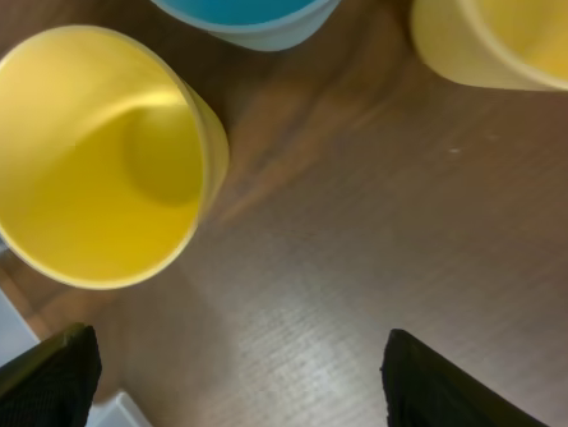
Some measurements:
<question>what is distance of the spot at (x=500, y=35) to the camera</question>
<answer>18.1cm</answer>
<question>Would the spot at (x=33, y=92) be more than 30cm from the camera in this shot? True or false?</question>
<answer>false</answer>
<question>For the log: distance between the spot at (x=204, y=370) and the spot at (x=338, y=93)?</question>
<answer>15.4cm</answer>
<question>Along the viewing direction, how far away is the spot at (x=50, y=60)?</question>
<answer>12.3cm</answer>
